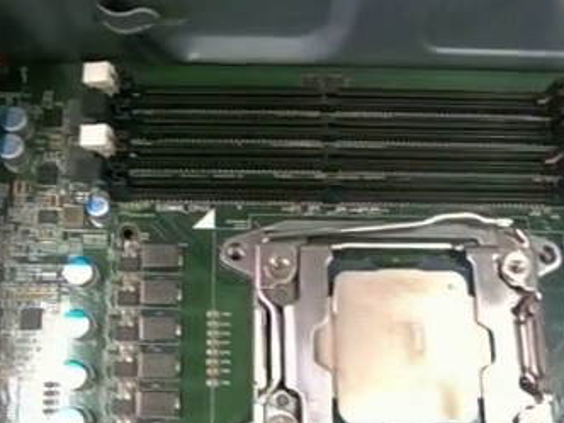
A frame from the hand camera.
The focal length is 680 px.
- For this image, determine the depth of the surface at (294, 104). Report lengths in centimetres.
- ~21.2 cm
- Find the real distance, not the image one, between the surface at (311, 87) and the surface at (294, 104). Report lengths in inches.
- ~0.4 in
